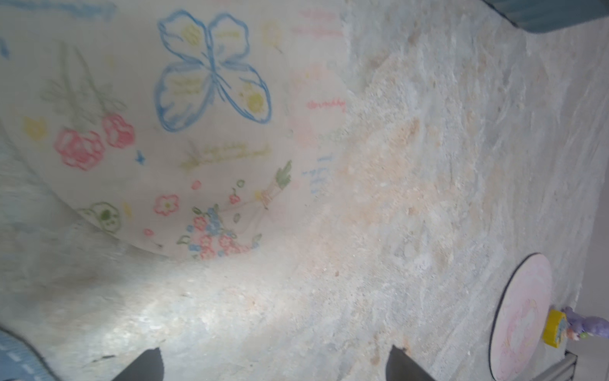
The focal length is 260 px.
- Which one is more in the foreground, the white butterfly coaster at [196, 108] or the pink coaster at [521, 319]? Answer in a sentence.
- In the comparison between the white butterfly coaster at [196, 108] and the pink coaster at [521, 319], the closer to the camera is the white butterfly coaster.
- Which of pixel [7, 363] and pixel [570, 147] is at the front, depth-wise? Answer in a sentence.
- Of the two, pixel [7, 363] and pixel [570, 147], the one nearest the camera is pixel [7, 363].
- Checking: how far is the white butterfly coaster at [196, 108] from the pink coaster at [521, 319]? Roughly is fine. Answer in a sentence.
- As the crow flies, the white butterfly coaster at [196, 108] to the pink coaster at [521, 319] is 48cm.
- Need depth of pixel [93, 330] from the camera. Roughly is fine. Answer in a sentence.
- Seen from the camera, pixel [93, 330] lies at a depth of 10cm.
- What is the distance between the camera and pixel [30, 4]? Roughly is fine. Tell me briefly.
- The range from the camera to pixel [30, 4] is 9cm.
- distance camera pixel [8, 279]
Roughly is fine. Answer in a sentence.
- Relative to the camera, pixel [8, 279] sits at a depth of 9cm.
